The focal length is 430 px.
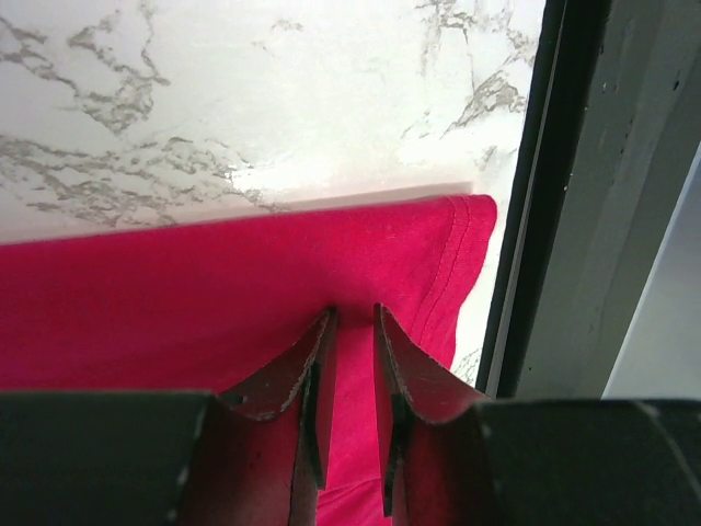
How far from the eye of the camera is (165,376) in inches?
5.01

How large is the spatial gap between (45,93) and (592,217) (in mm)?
228

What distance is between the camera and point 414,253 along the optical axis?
152mm

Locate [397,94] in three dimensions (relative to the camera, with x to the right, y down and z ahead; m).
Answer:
(0.012, -0.052, 0.130)

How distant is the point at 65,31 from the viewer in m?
0.083

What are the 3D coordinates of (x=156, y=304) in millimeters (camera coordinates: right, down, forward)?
(-53, 10, 113)

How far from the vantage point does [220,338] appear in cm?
12.9

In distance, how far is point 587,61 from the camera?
0.171 meters

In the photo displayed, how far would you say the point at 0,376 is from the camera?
0.340 ft

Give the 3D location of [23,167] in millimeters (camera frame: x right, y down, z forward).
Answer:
(-70, -20, 89)

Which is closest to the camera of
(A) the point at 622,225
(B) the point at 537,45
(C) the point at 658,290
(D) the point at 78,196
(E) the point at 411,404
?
(E) the point at 411,404

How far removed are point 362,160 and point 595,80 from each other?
4.52 inches

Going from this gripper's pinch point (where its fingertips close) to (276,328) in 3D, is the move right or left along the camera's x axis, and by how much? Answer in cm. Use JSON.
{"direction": "left", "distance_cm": 2.4}

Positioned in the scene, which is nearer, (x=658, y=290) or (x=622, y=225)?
(x=622, y=225)

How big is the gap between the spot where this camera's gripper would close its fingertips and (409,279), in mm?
26

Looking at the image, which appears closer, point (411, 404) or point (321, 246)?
point (411, 404)

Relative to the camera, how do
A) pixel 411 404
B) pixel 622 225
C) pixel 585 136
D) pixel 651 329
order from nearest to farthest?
1. pixel 411 404
2. pixel 585 136
3. pixel 622 225
4. pixel 651 329

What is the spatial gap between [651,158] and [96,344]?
0.859 feet

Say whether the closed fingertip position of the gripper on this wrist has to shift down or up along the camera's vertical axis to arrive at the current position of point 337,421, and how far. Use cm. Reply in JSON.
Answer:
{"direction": "down", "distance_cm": 4.4}

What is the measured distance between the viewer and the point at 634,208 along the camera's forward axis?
0.238 metres

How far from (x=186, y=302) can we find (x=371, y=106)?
77 mm

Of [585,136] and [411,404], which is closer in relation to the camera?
[411,404]

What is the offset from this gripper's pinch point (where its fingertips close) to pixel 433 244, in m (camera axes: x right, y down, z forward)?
(0.029, -0.026, 0.005)

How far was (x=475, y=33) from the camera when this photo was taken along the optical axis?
13.6 centimetres

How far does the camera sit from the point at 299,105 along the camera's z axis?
11.5cm

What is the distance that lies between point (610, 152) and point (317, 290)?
16.1cm

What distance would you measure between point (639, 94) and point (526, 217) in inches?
3.03
